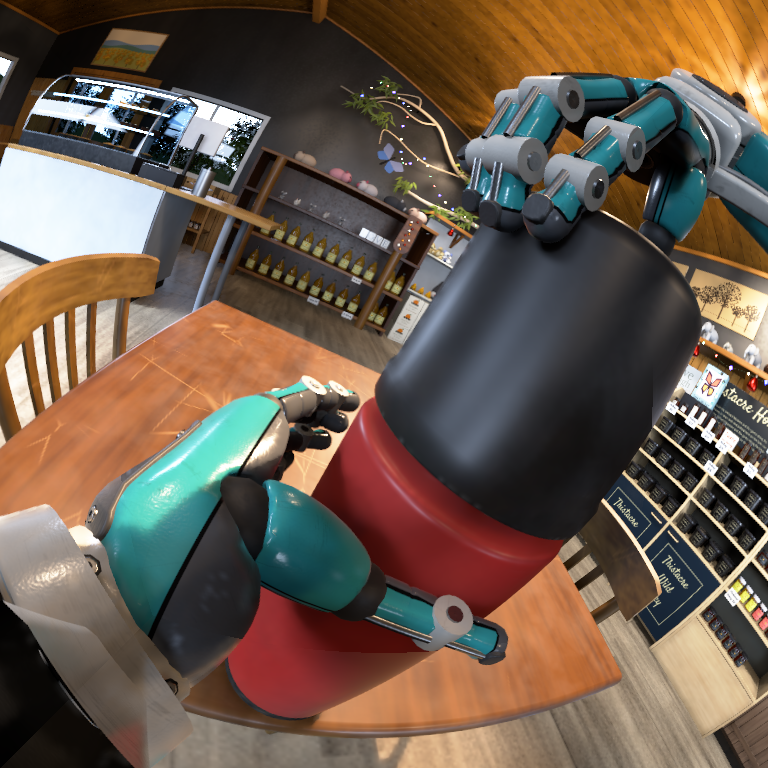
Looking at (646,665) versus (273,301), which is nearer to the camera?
(646,665)

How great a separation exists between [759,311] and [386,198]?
424.0 cm

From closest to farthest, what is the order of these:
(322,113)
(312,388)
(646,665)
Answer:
(312,388) → (646,665) → (322,113)

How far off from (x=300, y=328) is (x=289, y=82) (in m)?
3.617

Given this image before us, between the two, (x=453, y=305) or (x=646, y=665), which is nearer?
(x=453, y=305)

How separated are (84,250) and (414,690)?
9.181ft

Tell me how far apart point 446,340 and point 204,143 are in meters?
2.708

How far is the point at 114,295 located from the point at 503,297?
26.42 inches

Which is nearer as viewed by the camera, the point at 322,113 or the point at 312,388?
the point at 312,388

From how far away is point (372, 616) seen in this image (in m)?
0.060

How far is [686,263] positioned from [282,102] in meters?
5.267

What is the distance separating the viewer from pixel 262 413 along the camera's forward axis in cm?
7.7

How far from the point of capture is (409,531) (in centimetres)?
6.9

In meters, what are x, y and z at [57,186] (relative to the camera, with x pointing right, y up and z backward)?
(-2.303, 1.393, -1.320)

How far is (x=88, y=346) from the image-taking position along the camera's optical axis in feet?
1.467

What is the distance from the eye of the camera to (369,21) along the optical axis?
2.571 metres

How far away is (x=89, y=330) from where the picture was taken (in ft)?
1.436

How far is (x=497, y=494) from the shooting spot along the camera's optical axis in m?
0.061

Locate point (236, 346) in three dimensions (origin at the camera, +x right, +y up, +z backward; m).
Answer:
(-0.244, 0.062, -0.528)

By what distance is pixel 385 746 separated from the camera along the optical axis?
545 millimetres

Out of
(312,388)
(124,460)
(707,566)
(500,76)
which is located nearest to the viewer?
(312,388)

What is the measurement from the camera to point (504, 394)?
60 millimetres

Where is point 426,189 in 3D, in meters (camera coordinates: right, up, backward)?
(0.614, 2.812, -4.378)
